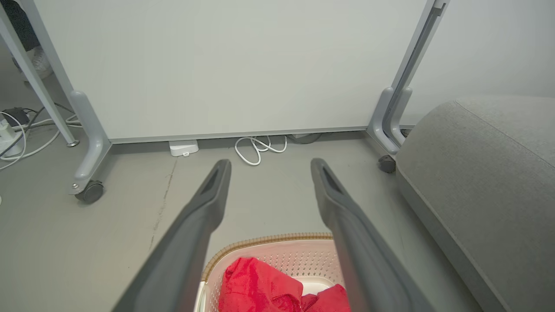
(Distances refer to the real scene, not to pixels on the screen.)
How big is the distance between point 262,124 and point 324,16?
363 mm

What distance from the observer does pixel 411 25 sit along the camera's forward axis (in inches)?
23.29

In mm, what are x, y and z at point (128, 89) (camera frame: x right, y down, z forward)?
(-409, -168, 561)

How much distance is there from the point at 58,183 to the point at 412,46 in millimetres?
1155

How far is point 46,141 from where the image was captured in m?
0.73

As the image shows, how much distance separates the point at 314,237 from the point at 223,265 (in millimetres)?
163

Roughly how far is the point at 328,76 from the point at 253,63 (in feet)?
0.78

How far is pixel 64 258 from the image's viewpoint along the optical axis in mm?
446

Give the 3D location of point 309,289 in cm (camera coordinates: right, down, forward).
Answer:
(6.5, 28.7, 42.8)

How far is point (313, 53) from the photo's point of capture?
59.4cm

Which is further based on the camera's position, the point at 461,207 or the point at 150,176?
the point at 150,176

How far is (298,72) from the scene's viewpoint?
24.51 inches

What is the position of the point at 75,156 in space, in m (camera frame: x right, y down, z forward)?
(-0.687, 0.019, 0.684)

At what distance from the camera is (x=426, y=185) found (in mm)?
494

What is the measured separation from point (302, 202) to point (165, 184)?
1.358ft

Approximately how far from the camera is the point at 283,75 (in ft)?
2.04

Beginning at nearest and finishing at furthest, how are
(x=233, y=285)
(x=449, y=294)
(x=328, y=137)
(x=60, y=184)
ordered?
1. (x=233, y=285)
2. (x=449, y=294)
3. (x=60, y=184)
4. (x=328, y=137)

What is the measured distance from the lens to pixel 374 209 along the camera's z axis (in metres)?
0.62

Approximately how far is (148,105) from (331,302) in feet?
2.16

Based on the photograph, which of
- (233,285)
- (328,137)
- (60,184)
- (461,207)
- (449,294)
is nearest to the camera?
(233,285)

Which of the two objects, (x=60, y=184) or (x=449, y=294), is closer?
(x=449, y=294)

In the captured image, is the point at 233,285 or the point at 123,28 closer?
the point at 233,285

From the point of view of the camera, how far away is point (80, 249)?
464 mm
